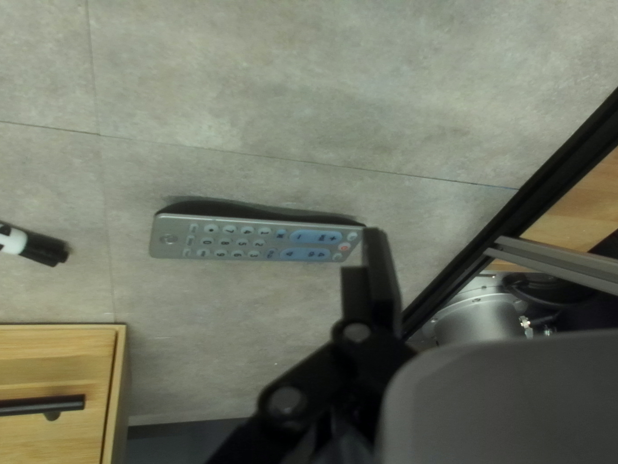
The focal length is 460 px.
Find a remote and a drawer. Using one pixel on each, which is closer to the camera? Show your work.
Remote: at (204, 229), depth ≈ 30.3 cm
Drawer: at (4, 363), depth ≈ 38.9 cm
Comparison: 30.3 < 38.9
Closer: remote
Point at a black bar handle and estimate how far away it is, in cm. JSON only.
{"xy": [50, 405], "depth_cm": 35.9}
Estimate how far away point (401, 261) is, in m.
0.435
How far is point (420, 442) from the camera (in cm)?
7.1
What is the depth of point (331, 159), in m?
0.306
